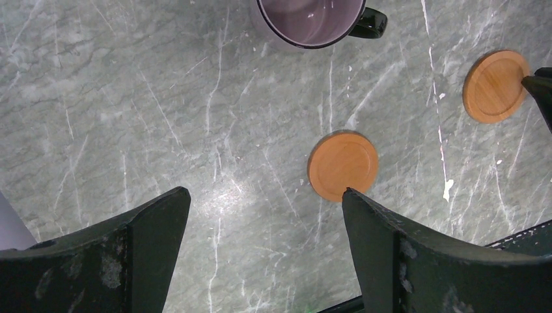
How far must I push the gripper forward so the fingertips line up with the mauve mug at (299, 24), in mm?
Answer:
215
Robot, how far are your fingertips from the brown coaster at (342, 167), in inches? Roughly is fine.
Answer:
9
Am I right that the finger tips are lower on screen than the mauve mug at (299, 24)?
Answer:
yes
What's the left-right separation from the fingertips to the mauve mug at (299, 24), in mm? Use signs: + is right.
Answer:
+30
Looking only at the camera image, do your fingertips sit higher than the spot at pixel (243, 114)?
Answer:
no
